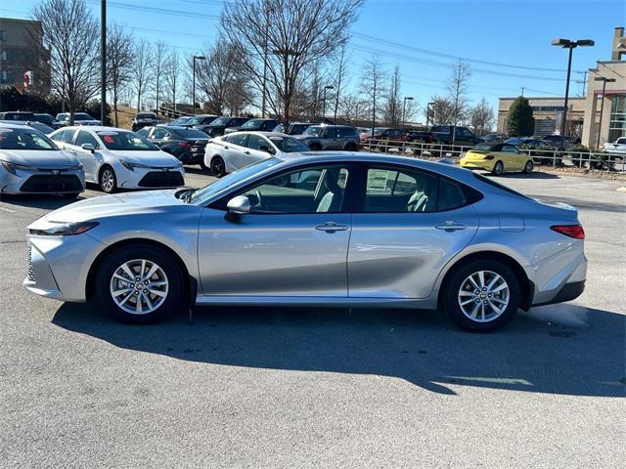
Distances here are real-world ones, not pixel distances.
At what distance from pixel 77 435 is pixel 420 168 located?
3.53 meters

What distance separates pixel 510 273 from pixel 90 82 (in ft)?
101

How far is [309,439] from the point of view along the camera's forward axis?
11.5ft

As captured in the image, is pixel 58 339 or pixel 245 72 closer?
pixel 58 339

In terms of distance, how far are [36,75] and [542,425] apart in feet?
130

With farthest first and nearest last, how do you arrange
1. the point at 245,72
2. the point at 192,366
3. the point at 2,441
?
1. the point at 245,72
2. the point at 192,366
3. the point at 2,441

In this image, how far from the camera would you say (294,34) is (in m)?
24.1

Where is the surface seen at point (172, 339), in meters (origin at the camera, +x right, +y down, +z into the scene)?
(-1.13, 0.85, 4.99)

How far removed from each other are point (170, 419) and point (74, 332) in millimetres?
1805

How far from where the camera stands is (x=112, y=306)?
5199 mm

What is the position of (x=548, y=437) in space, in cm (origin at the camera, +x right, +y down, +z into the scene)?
(139, 120, 365)

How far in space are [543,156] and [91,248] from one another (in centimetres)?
2971

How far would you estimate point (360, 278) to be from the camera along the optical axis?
527 centimetres

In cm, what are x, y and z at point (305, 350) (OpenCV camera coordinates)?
(-6, 92, 489)

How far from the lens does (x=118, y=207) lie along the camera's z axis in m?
5.38

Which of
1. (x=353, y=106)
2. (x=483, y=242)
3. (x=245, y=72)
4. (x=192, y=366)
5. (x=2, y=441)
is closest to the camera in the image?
(x=2, y=441)

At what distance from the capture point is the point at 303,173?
17.8 feet

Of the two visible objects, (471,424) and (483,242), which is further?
(483,242)

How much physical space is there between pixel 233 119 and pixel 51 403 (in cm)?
3363

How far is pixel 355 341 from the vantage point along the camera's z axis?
5137 millimetres

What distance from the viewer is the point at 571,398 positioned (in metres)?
4.23

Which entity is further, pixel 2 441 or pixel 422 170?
pixel 422 170

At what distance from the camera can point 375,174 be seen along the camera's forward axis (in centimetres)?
545
